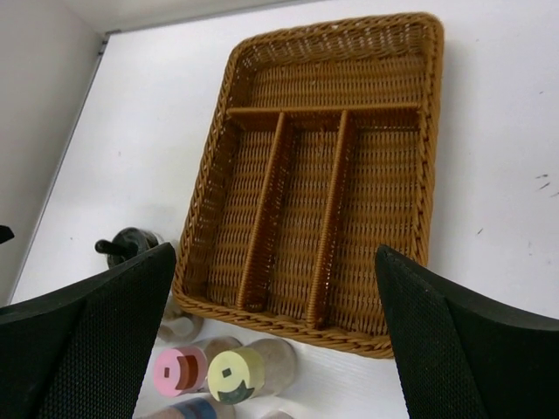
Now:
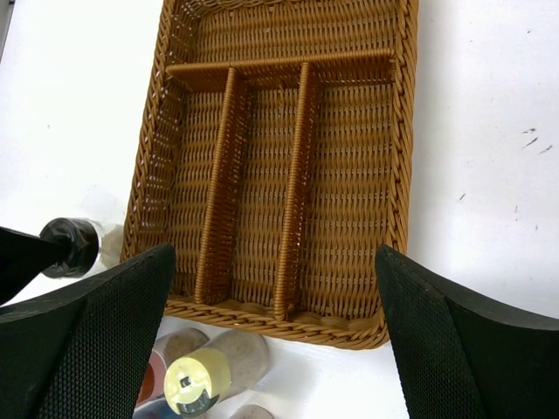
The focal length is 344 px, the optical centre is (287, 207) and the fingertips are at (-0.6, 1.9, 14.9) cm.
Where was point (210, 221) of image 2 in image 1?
[254, 239]
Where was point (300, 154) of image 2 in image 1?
[336, 186]
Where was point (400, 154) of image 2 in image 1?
[423, 190]
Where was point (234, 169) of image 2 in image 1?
[277, 197]
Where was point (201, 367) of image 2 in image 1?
[241, 360]
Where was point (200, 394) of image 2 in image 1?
[239, 384]
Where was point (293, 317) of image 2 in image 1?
[322, 328]
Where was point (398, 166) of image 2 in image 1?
[421, 200]
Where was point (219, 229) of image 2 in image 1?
[261, 247]
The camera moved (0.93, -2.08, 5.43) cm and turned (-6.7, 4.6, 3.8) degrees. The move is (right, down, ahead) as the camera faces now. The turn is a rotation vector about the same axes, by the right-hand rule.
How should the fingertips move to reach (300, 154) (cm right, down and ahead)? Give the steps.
In image 1: (336, 186)
Lens distortion: small, but the shift is too small to rely on once the turn is undone
Depth by eye ≈ 34.1 cm
Right of the camera = (x - centre x) · depth / focal length = (300 - 287) · 34.1 / 344 = 1.3 cm
Down from the camera = (y - centre y) · depth / focal length = (154 - 207) · 34.1 / 344 = -5.3 cm
Offset = (right, down, depth) - fingertips = (1.3, -5.3, 34.1) - (-0.6, 1.9, 14.9) = (1.9, -7.2, 19.2) cm
Between the fingers? no
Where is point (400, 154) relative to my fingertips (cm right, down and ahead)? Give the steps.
In image 1: (423, 190)
Lens distortion: small
Corrected for the turn = (423, 190) rotated by (6.7, -4.6, -3.8) degrees = (391, 142)
Shift in y = 142 - 154 = -12 px
Pixels from centre = 142 - 207 = -65 px
Depth = (focal length · move down - pixels from centre · move ahead) / shift = (344 · (-2.08) - (-65) · 5.43) / (-12) = (-715.52 - (-352.95)) / (-12) = -362.57 / (-12) = 30.2 cm
Right of the camera = (x - centre x) · depth / focal length = (400 - 287) · 30.2 / 344 = 9.9 cm
Down from the camera = (y - centre y) · depth / focal length = (154 - 207) · 30.2 / 344 = -4.7 cm
Offset = (right, down, depth) - fingertips = (9.9, -4.7, 30.2) - (-0.6, 1.9, 14.9) = (10.5, -6.6, 15.3) cm
Between the fingers? no
